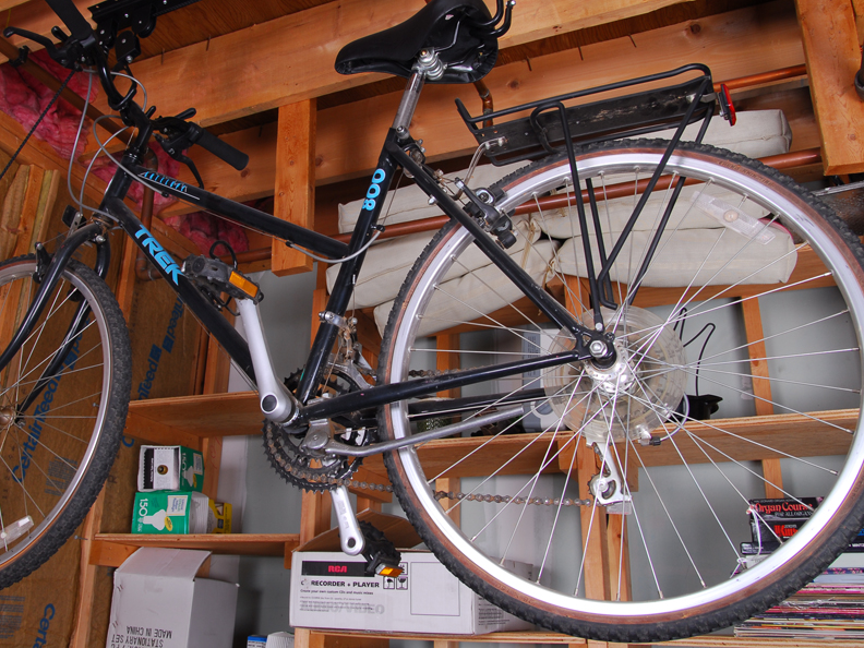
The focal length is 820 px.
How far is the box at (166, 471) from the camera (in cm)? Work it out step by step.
Opposite edges: (137, 469), (204, 469)
Actual size ≈ 18.5 cm
Size in pixels = 204 - 137 = 67 px
Distance from the camera = focal length * actual size / size in pixels = 820 * 18.5 / 67 = 226.4 cm
